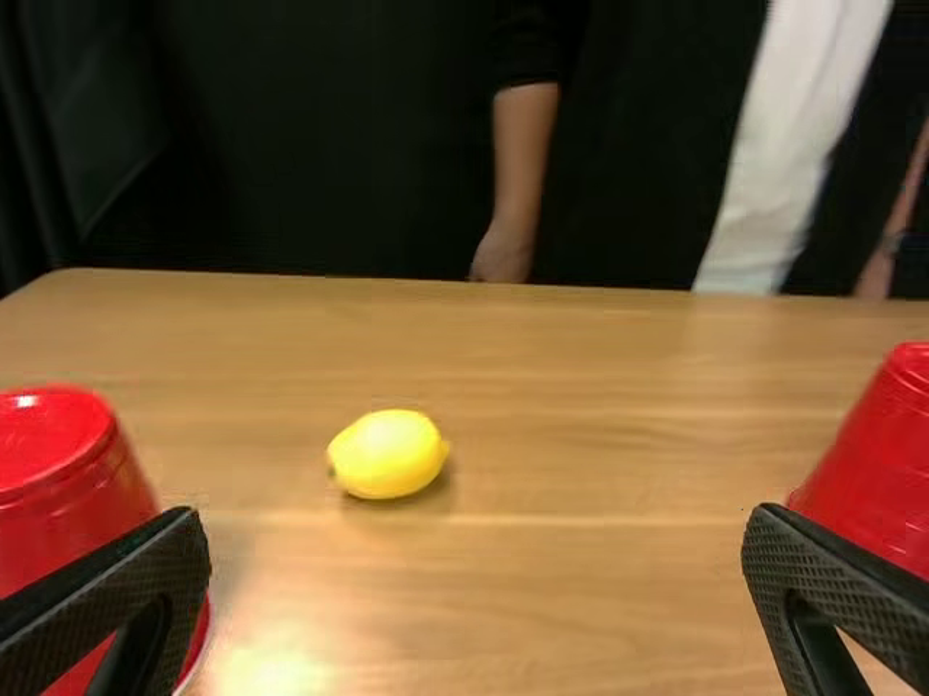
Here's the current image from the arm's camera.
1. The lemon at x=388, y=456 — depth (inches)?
12.1 in
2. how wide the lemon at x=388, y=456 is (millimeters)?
60 mm
